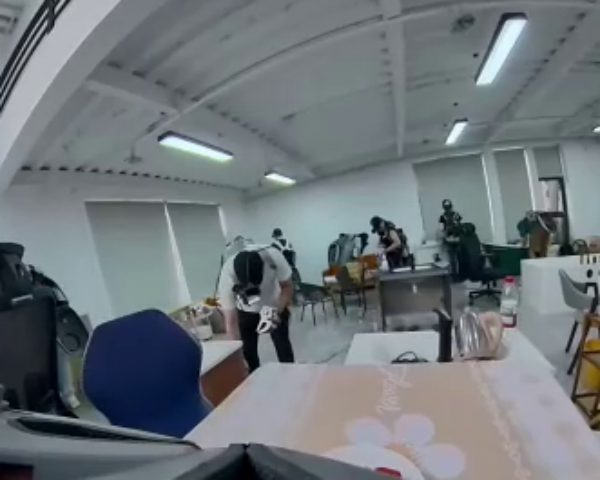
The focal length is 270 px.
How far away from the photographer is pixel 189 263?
4360mm

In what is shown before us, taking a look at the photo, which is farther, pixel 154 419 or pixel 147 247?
pixel 147 247

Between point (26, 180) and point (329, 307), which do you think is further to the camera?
point (329, 307)

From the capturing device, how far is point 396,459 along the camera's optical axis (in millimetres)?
282

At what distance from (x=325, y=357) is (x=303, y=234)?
282.6 centimetres

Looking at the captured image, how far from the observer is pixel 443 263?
9.783 feet

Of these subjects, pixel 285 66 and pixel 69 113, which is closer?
pixel 69 113

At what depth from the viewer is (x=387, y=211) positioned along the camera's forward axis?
5.159 meters

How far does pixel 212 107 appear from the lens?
2912 mm

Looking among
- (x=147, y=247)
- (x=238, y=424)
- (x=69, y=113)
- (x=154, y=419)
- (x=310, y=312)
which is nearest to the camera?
(x=238, y=424)

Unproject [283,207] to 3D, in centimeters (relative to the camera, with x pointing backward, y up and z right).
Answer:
(-530.7, 62.5, -30.1)

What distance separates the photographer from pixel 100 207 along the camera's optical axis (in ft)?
10.462

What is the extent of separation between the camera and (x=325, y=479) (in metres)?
0.062

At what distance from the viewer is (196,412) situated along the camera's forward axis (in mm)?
794

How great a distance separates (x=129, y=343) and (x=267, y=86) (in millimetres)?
2838

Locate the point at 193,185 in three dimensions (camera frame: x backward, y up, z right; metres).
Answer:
(-4.805, 1.051, -1.897)

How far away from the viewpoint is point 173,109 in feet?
7.648

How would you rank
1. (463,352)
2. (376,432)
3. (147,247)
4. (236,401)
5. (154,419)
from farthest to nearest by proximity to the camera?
(147,247) > (463,352) > (154,419) > (236,401) > (376,432)

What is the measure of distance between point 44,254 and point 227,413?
3.403 meters

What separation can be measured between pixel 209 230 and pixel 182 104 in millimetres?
2743

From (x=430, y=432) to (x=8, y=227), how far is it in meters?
3.769

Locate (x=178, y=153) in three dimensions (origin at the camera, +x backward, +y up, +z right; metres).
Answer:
(-3.512, 1.241, -1.583)

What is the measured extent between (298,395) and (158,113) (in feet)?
9.785
